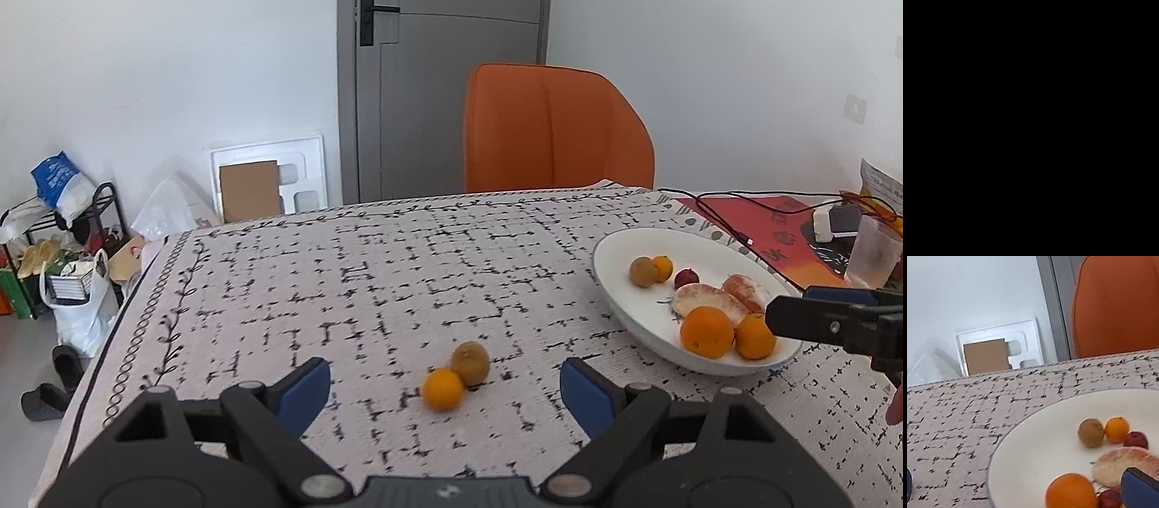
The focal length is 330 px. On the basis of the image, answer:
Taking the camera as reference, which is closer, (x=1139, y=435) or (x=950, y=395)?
(x=1139, y=435)

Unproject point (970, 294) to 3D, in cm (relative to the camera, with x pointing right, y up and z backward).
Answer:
(-34.0, 47.8, -173.0)

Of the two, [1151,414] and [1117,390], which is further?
[1117,390]

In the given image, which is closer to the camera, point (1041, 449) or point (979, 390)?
point (1041, 449)

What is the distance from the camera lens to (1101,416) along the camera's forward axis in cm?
32.8

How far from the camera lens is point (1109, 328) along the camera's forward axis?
707 mm

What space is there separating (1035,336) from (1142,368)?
4.369 feet

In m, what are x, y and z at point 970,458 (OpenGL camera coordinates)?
(-0.066, -0.081, -0.339)

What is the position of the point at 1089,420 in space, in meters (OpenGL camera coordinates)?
(0.054, -0.037, -0.310)

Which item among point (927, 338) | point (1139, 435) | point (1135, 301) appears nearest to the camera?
point (1139, 435)

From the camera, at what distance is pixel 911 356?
1.915 metres

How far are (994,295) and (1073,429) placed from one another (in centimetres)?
150.0

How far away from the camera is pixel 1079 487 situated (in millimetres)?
216

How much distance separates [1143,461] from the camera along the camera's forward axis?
0.248 metres

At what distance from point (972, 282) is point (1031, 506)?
5.315 feet

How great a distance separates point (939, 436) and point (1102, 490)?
22.2 centimetres

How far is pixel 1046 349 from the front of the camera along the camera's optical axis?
5.920 ft

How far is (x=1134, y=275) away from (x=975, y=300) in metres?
1.166

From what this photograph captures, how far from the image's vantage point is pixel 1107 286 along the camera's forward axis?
715 millimetres

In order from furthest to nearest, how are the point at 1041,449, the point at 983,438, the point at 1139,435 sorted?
the point at 983,438
the point at 1041,449
the point at 1139,435

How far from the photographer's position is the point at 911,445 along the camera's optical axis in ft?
1.275

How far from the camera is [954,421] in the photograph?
0.422 metres

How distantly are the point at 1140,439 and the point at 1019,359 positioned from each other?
1.559 meters
